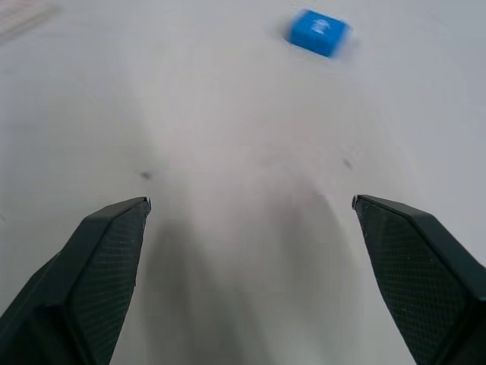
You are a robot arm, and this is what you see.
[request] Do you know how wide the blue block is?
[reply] 3.2 centimetres
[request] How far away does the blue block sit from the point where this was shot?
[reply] 18.8 centimetres
